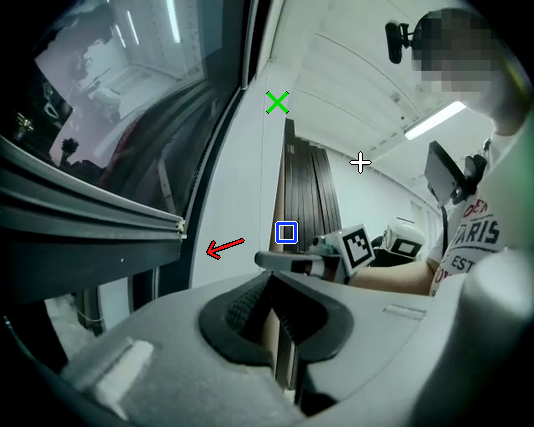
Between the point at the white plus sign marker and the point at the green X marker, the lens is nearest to the point at the green X marker.
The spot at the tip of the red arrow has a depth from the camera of 15.2 inches.
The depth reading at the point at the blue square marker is 20.2 inches.
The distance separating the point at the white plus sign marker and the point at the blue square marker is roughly 104.4 inches.
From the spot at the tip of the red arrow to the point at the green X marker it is 32.4 inches.
